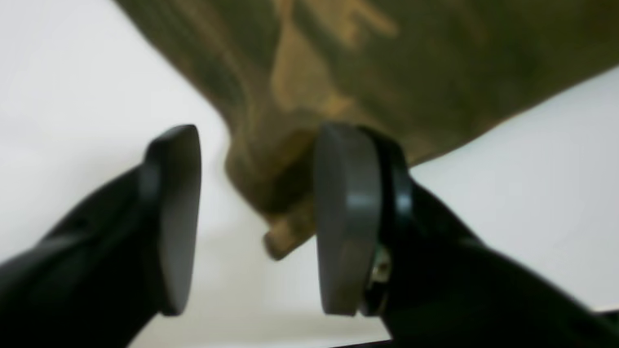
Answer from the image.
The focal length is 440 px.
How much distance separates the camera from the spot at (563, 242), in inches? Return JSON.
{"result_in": 5.2}
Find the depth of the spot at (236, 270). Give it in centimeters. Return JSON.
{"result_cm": 18.9}
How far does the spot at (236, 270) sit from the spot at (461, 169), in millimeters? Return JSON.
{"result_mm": 104}
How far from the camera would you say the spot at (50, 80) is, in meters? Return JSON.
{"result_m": 0.167}
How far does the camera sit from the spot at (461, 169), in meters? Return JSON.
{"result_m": 0.131}
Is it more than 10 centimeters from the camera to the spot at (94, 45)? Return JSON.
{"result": true}
